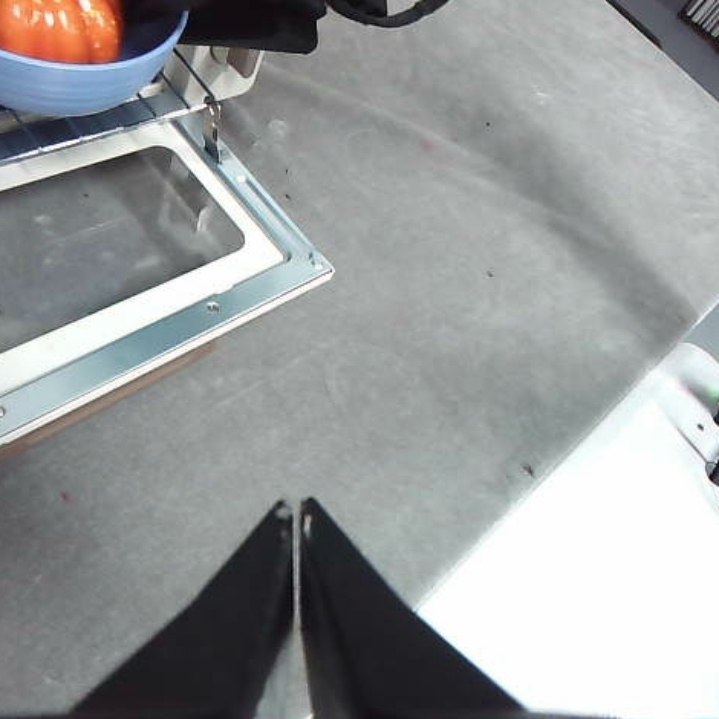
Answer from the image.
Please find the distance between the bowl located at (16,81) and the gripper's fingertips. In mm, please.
268 mm

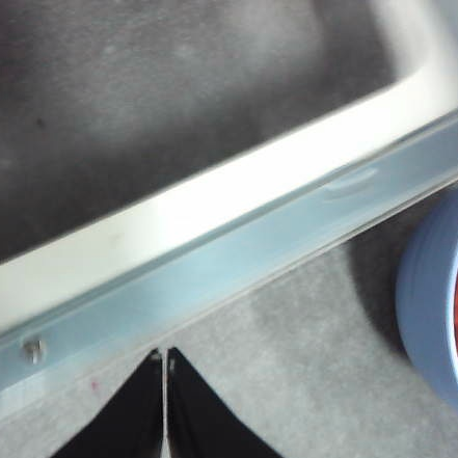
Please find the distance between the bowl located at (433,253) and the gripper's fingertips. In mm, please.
147 mm

